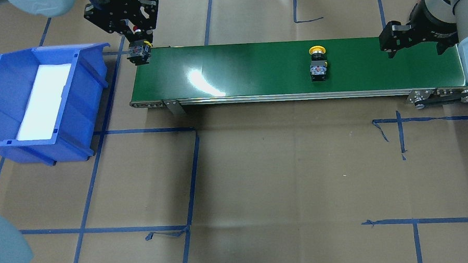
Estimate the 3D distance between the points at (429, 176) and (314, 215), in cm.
27.2
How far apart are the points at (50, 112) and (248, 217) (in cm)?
56.0
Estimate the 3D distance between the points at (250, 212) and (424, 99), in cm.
48.1
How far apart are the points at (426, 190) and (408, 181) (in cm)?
4.3
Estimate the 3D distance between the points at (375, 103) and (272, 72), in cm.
26.6
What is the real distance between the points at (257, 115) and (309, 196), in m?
0.243
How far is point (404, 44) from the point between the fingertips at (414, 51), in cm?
7.9
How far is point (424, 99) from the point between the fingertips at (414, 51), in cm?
20.4
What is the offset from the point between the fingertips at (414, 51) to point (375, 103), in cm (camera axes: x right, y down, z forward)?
-2.3, 8.3, 20.9
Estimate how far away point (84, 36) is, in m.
1.041
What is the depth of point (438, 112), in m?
0.874
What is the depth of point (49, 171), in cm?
87.0
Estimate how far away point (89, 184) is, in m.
0.852
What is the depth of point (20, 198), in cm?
84.9
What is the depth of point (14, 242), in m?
0.255
